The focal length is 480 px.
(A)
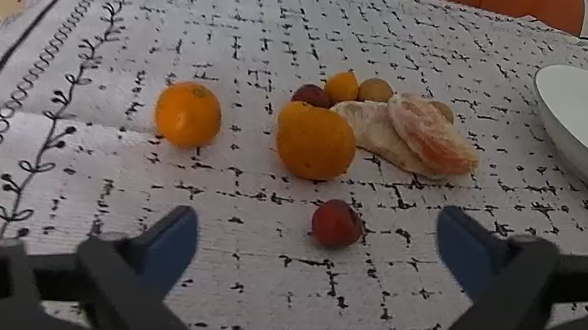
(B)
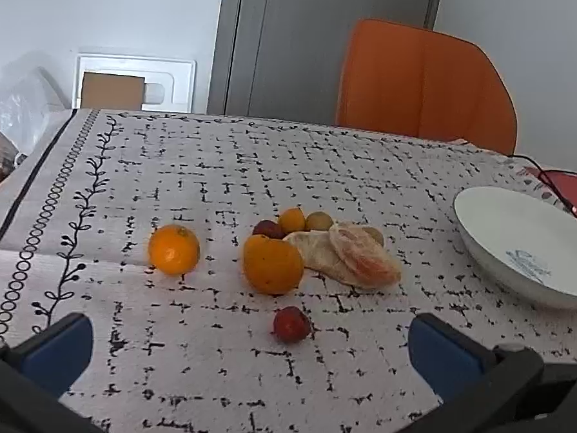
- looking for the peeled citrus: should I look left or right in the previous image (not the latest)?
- right
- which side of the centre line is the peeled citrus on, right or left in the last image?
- left
